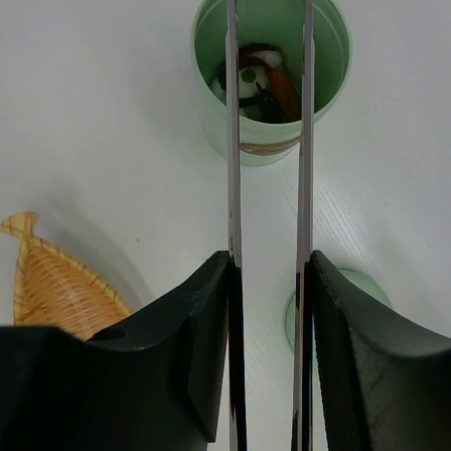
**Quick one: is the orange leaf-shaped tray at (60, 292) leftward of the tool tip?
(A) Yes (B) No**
(A) Yes

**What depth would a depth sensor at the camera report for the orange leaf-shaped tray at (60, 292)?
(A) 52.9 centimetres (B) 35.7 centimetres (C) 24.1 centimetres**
(B) 35.7 centimetres

